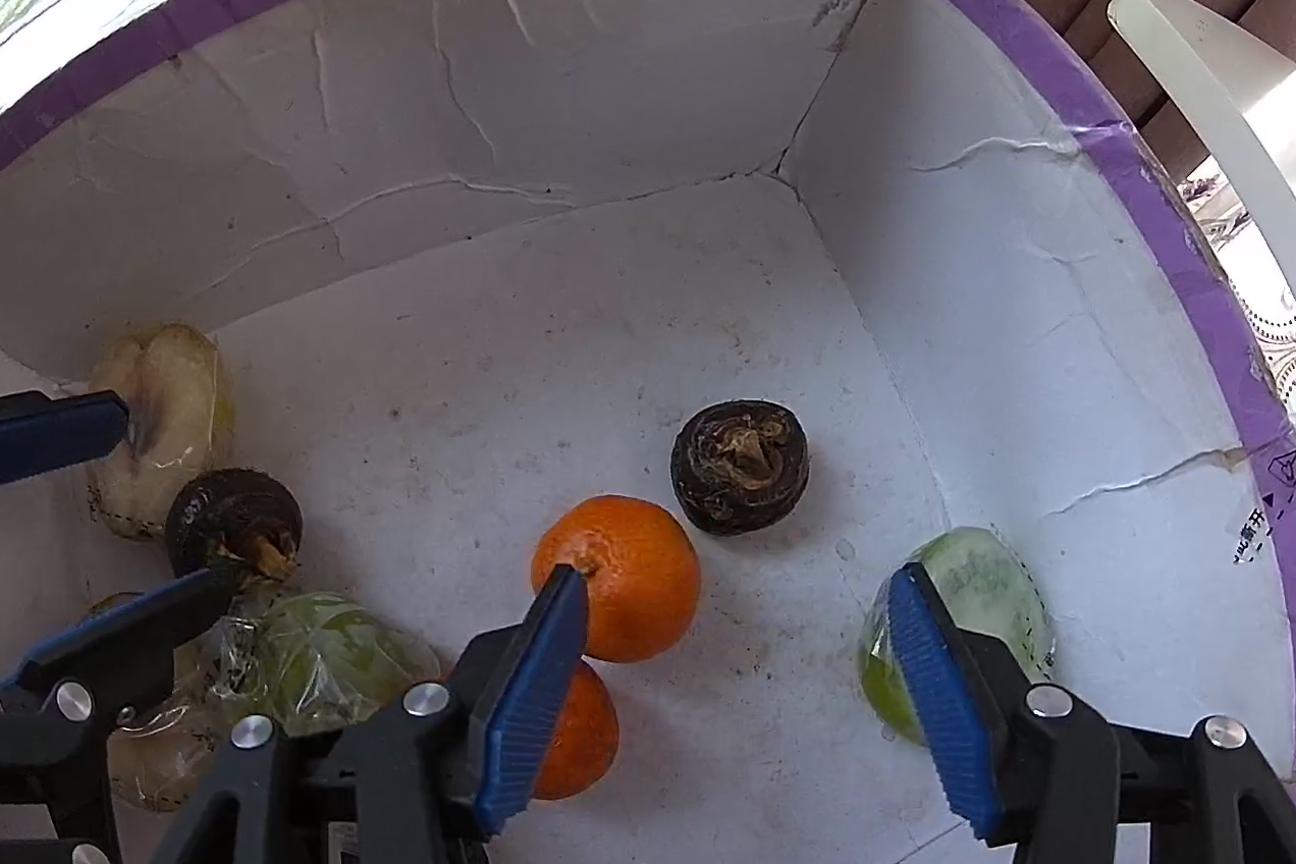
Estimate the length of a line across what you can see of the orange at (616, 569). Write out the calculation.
Real size ≈ 3.9 cm
Endpoints: (570, 512), (676, 641)
Apparent size = √((676 − 570)² + (641 − 512)²) = 167 px
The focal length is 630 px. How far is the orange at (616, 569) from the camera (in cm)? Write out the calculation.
Distance from the camera = focal length × real size / apparent size = 630 × 3.9 / 167 = 14.7 cm
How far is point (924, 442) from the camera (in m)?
0.203
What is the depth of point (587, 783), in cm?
12.5
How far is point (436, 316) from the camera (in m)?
0.177
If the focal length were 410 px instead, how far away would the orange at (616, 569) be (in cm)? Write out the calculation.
Distance from the camera = focal length × real size / apparent size = 410 × 3.9 / 167 = 9.6 cm
